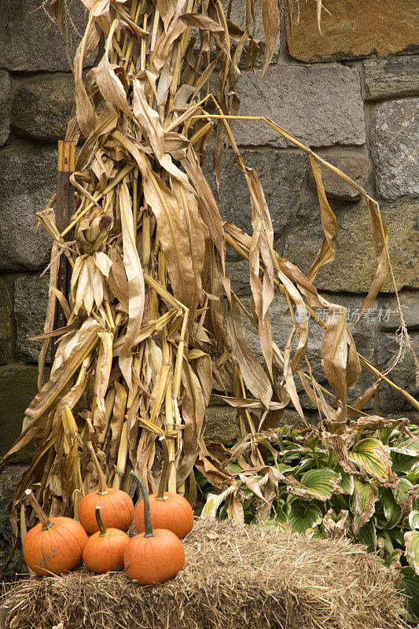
Tell me the width of the pumpkin at [152, 551] in the real world. [centimetres] Round it.
13 centimeters.

Give an estimate of the distance between the pumpkin at [152, 551] and the pumpkin stem at [145, 506]. [centimetres] Round it.
10 centimeters.

Next: overall length of the pumpkin at [152, 551]. [centimetres] Round it.
24 centimeters.

